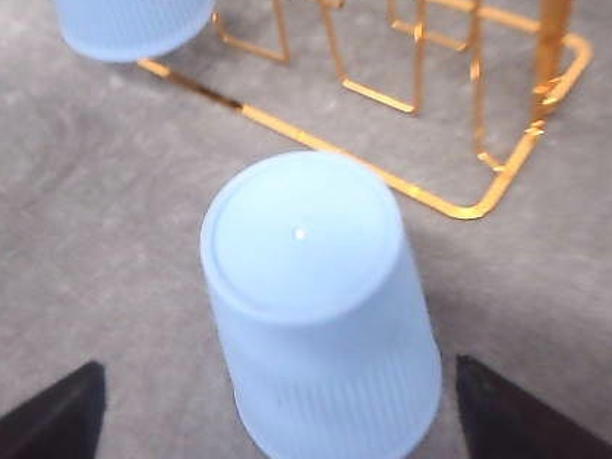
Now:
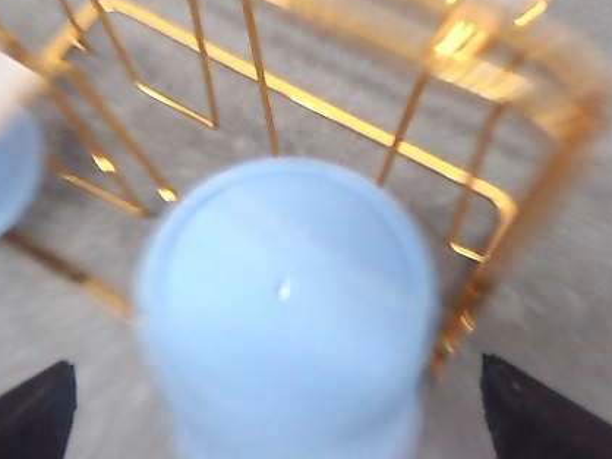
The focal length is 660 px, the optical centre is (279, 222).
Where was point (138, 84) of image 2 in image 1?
out of view
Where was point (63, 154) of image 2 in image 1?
[223, 31]
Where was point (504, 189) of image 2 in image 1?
[581, 38]
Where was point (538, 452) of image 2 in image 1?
on the gripper
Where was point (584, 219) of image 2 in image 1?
out of view
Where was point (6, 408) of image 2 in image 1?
on the gripper
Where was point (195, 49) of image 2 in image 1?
out of view
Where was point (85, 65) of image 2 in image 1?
out of view
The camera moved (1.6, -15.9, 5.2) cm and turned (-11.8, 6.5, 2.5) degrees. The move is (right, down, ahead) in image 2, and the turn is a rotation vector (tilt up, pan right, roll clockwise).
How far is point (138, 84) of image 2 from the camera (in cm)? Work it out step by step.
Same point in image 1: out of view, so can't triangulate
Estimated depth ≈ 31.6 cm
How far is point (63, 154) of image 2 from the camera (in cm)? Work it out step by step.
Same point in image 1: (223, 31)
Lens distortion: small
Without the rotation = (223, 31) rotated by (11.8, -6.5, -2.5) degrees = (125, -129)
Disparity in y = -129 − 154 = -283 px
Pixels from centre = -129 − 222 = -351 px
Depth = (focal length × move down − pixels from centre × move ahead) / disparity = (660 × (-15.9) − (-351) × 5.2) / (-283) = (-10494 − (-1825.2)) / (-283) = -8668.8 / (-283) = 30.6 cm
